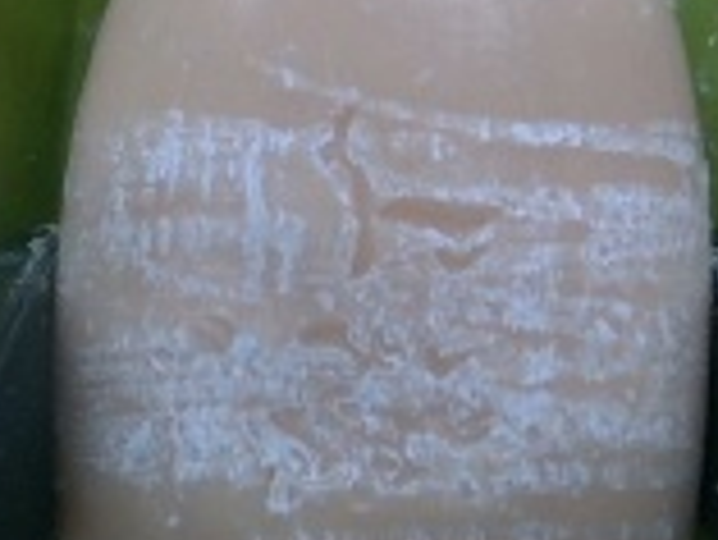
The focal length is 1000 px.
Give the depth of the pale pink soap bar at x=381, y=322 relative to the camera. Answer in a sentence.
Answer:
The pale pink soap bar at x=381, y=322 appears at a camera distance of 70 mm.
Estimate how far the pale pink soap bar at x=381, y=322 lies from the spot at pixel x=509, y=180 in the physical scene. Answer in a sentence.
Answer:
The segment joining the spot at pixel x=509, y=180 and the pale pink soap bar at x=381, y=322 has a length of 13 mm.
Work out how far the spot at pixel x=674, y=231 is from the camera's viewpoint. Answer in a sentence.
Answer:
The estimated depth of the spot at pixel x=674, y=231 from the camera is 75 mm.
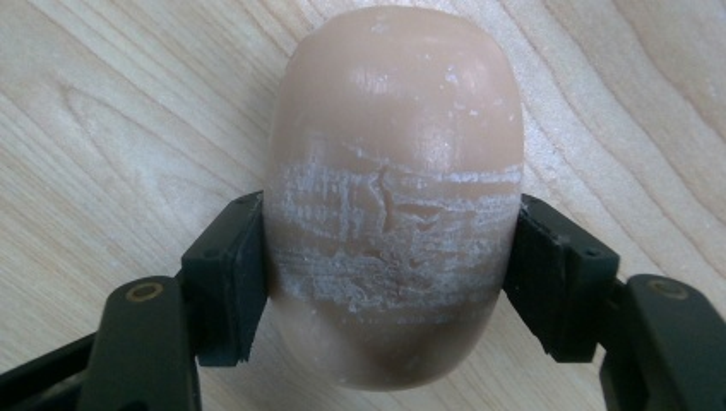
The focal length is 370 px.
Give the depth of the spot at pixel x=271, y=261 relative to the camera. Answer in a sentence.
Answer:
The spot at pixel x=271, y=261 appears at a camera distance of 74 mm.
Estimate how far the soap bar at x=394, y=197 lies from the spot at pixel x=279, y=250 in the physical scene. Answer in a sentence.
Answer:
The segment joining the spot at pixel x=279, y=250 and the soap bar at x=394, y=197 has a length of 25 mm.
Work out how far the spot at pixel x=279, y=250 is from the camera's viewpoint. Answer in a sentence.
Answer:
The estimated depth of the spot at pixel x=279, y=250 from the camera is 71 mm.
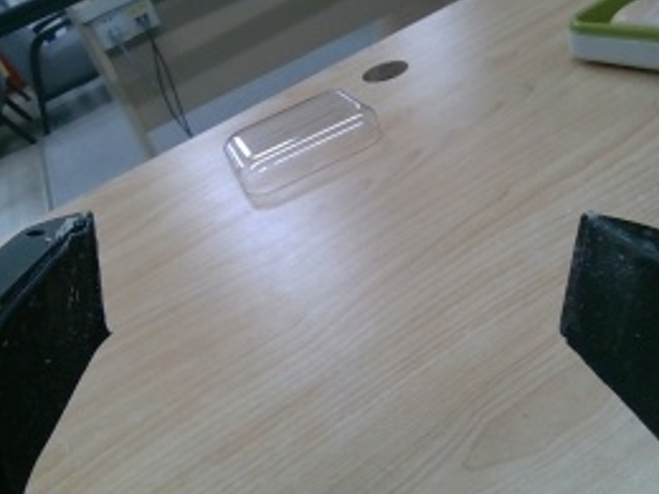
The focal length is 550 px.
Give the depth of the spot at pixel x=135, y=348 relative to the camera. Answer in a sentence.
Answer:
The spot at pixel x=135, y=348 appears at a camera distance of 361 mm.
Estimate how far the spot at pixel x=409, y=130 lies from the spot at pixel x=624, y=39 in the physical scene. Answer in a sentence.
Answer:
The segment joining the spot at pixel x=624, y=39 and the spot at pixel x=409, y=130 has a length of 169 mm.
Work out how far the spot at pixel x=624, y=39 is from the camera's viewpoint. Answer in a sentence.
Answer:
The estimated depth of the spot at pixel x=624, y=39 from the camera is 426 mm.
